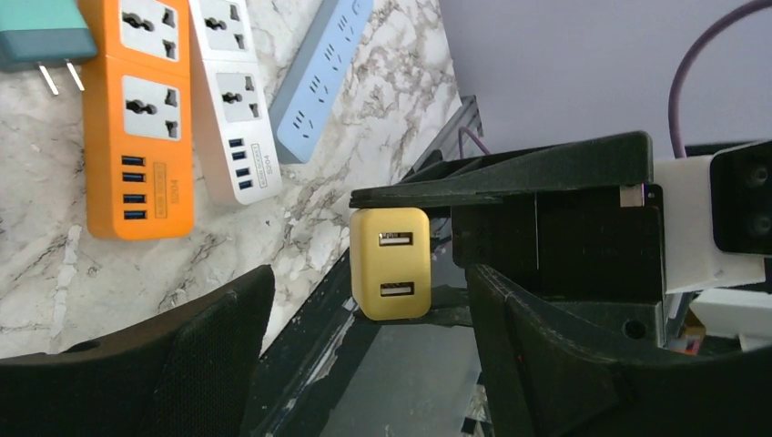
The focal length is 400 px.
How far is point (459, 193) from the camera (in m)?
0.17
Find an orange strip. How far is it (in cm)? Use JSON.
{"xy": [137, 118], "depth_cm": 22.7}
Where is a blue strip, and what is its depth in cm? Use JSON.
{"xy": [319, 73], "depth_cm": 36.7}
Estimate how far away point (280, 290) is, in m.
0.37
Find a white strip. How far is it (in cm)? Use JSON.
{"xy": [232, 100], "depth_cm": 28.6}
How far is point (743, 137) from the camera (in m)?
0.63
